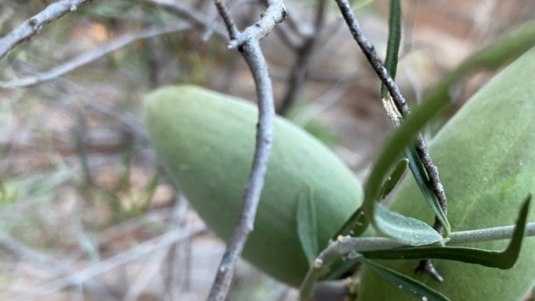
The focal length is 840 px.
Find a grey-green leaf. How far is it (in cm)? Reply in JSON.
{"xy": [464, 252], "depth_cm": 16.1}
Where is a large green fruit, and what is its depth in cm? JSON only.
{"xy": [492, 184], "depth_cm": 18.2}
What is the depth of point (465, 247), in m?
0.16
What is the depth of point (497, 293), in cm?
18.5
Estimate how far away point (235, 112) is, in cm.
22.8
